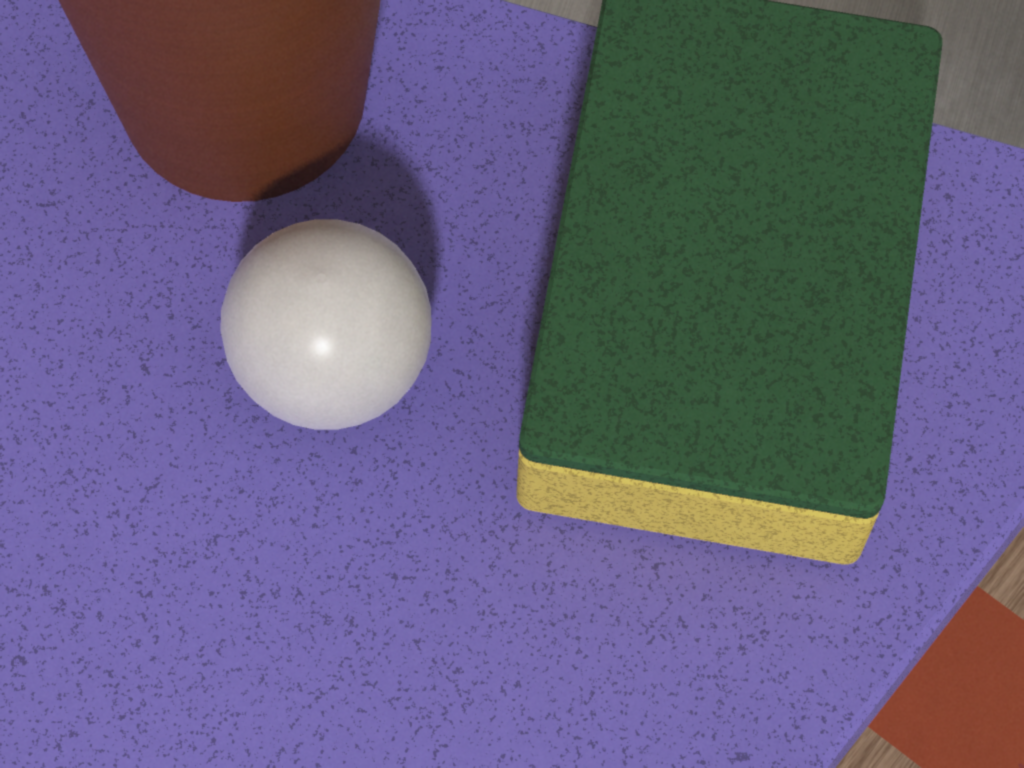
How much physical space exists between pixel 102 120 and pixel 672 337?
14.3 cm

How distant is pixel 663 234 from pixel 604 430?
0.044 m

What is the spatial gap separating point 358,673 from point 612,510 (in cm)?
6.1

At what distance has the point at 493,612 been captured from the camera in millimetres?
507

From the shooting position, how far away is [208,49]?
467 millimetres

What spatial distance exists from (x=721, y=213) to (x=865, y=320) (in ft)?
0.120

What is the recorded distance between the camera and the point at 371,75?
0.556m

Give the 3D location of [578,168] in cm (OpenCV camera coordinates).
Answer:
(1.4, -4.4, 50.9)

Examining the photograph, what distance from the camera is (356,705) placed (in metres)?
0.499

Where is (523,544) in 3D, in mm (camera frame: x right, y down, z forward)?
(2, 33, 513)

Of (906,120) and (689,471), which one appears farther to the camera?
(906,120)

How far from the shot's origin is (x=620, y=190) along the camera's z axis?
1.663 feet

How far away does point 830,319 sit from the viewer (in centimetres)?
49.6

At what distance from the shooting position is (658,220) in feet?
1.655

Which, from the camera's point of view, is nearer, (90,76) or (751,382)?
(751,382)

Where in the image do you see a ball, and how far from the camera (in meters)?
(326, 324), 0.487 meters

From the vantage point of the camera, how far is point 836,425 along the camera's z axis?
1.599ft
